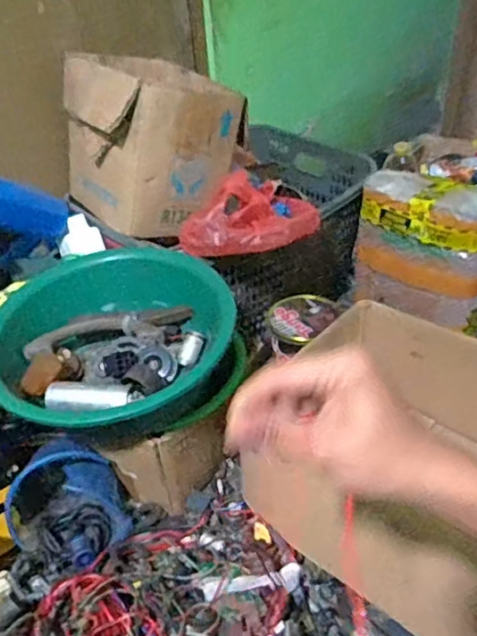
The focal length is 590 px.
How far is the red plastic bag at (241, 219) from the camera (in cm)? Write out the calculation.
Edge pixels: (179, 234), (320, 217)
Actual size ≈ 23.6 cm
Apparent size = sqrt((320 - 179)^2 + (234 - 217)^2) = 142 px
Depth = focal length * actual size / apparent size = 590 * 23.6 / 142 = 98.1 cm
